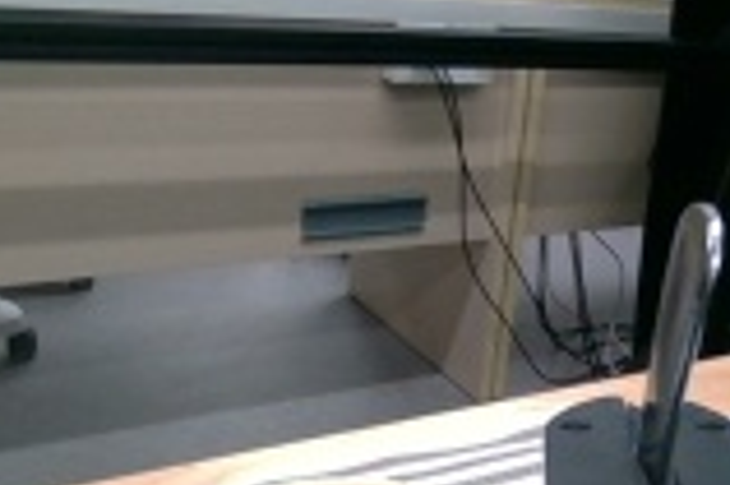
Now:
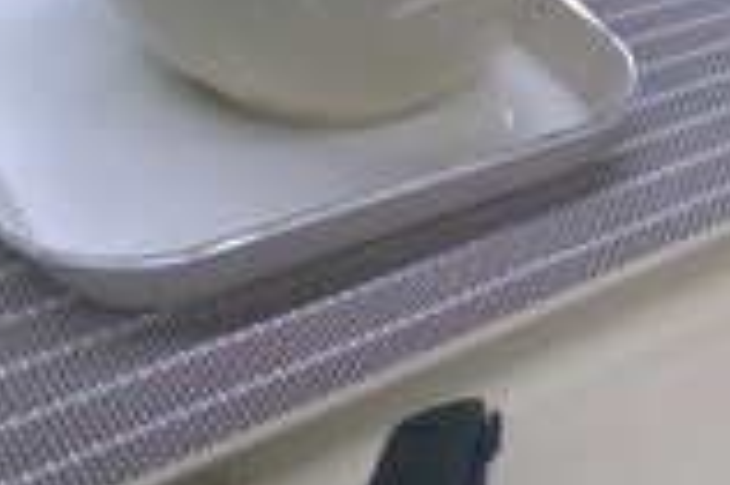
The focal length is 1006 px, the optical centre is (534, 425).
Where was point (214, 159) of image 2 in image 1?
out of view
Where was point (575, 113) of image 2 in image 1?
out of view
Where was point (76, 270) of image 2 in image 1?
out of view
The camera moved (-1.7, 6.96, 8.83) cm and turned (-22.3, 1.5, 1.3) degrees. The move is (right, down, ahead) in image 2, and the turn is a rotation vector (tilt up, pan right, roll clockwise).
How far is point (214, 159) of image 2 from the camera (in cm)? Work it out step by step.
Same point in image 1: out of view, so can't triangulate
Depth ≈ 22.5 cm
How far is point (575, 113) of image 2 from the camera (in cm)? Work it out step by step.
Same point in image 1: out of view, so can't triangulate
Depth ≈ 25.3 cm
